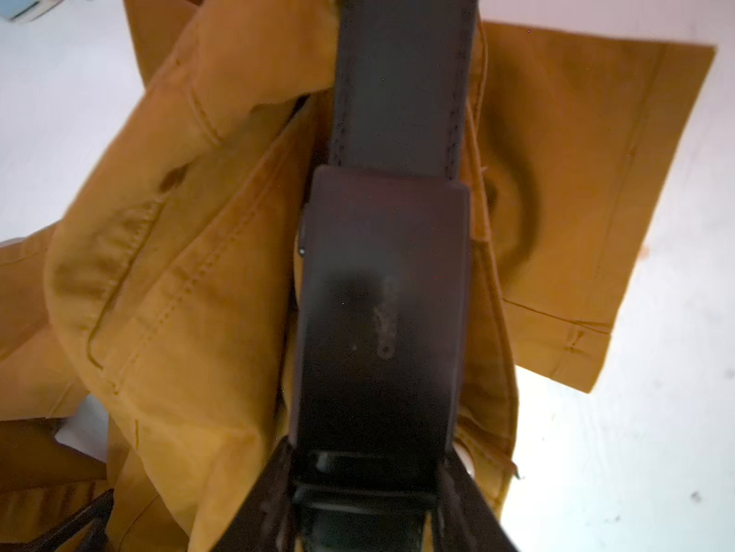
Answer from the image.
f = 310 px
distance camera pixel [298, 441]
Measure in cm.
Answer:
It's 7.7 cm away.
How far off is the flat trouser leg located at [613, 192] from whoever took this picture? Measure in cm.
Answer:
17.2 cm, roughly.
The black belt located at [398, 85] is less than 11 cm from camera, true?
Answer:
yes
